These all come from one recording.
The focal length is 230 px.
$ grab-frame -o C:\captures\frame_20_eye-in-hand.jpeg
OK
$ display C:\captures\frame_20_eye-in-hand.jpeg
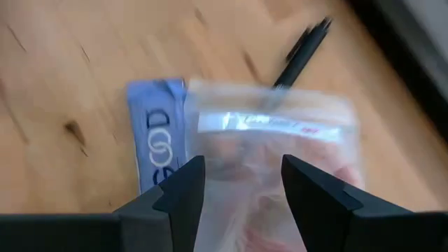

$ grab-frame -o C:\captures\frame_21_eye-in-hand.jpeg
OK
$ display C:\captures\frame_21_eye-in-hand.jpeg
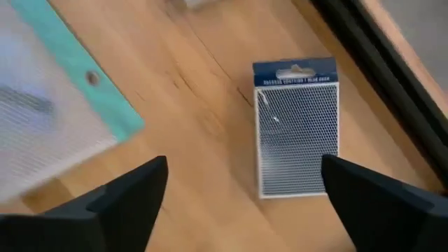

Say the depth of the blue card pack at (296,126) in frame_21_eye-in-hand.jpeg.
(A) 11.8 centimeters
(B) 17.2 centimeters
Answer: B
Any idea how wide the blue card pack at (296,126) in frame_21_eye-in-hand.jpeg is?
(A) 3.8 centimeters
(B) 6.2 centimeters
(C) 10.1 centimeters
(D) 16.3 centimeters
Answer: B
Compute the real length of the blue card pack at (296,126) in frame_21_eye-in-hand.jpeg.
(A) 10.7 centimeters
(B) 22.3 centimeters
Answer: A
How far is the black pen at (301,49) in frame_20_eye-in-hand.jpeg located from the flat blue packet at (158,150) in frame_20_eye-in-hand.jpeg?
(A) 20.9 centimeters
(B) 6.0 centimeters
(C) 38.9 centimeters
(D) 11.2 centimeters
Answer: D
